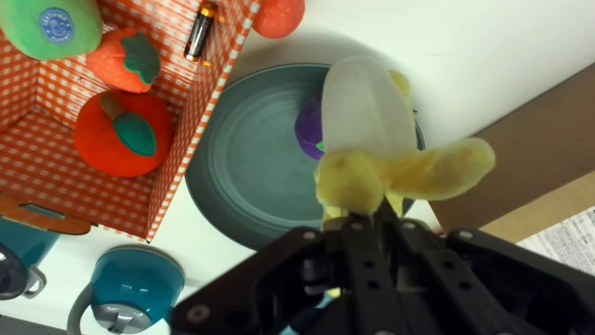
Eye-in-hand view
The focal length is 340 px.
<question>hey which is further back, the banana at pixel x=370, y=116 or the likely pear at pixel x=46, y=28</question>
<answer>The likely pear</answer>
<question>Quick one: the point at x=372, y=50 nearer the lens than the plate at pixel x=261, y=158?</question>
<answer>Yep</answer>
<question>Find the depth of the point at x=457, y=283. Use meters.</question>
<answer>0.090 m</answer>
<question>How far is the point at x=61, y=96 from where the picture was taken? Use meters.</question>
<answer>0.330 m</answer>
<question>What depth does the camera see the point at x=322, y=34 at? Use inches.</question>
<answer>12.2 in</answer>
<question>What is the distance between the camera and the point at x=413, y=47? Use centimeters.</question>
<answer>31.6 cm</answer>
